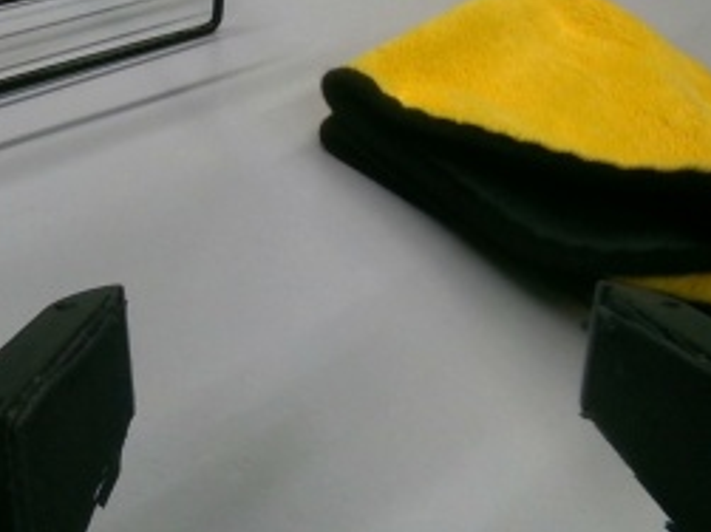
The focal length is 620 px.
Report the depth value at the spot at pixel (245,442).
15 cm
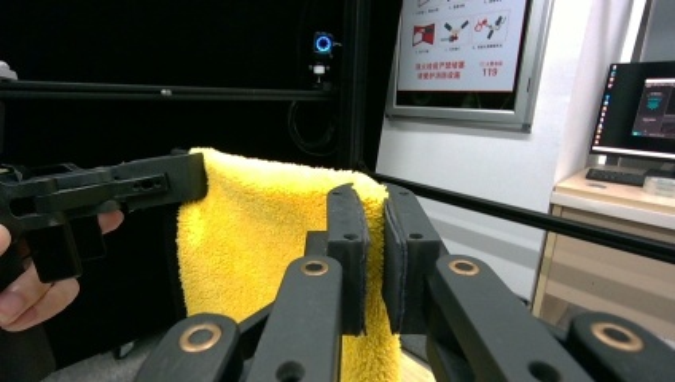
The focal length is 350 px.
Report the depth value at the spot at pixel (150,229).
123 cm
